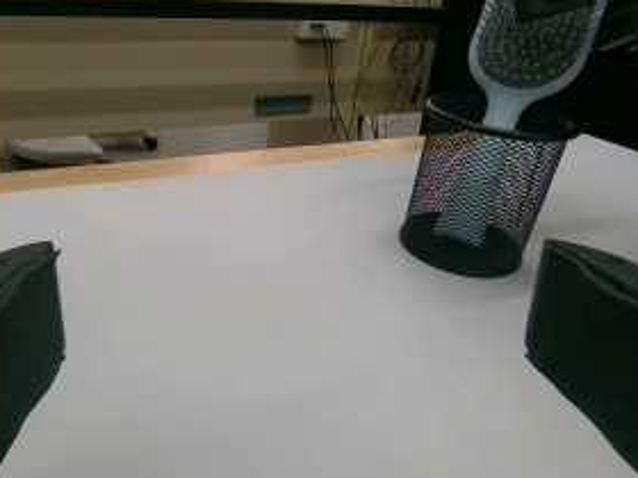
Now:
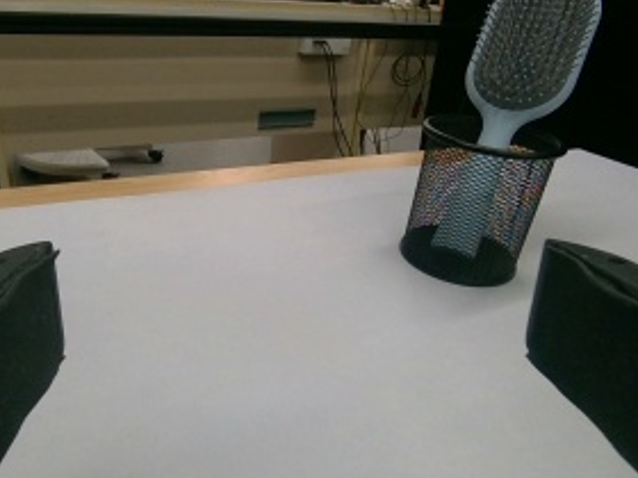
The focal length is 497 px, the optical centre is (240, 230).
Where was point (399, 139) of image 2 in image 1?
[398, 126]
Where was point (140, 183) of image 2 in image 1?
[129, 168]
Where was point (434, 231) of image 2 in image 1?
[436, 218]
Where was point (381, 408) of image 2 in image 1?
[379, 410]
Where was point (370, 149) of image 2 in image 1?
[368, 135]
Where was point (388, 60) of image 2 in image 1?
[387, 44]
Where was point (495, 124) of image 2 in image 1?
[501, 103]
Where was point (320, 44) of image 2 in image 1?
[317, 28]
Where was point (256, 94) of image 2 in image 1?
[252, 79]
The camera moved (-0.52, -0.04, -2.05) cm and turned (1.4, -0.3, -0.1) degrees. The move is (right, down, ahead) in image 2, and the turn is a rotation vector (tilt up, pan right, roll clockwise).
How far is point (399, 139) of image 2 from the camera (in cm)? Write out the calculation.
Same point in image 1: (398, 126)
Lens distortion: small
Without the rotation = (398, 126) rotated by (-1.4, 0.3, 0.1) degrees = (400, 139)
Parallax in x = 400 − 399 = 1 px, too small to triangulate
Depth by eye ≈ 184.3 cm
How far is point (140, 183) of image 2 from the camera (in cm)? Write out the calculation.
Same point in image 1: (129, 168)
Lens distortion: small
Without the rotation = (129, 168) rotated by (-1.4, 0.3, 0.1) degrees = (132, 180)
Parallax in x = 132 − 140 = -8 px, too small to triangulate
Depth by eye ≈ 52.2 cm
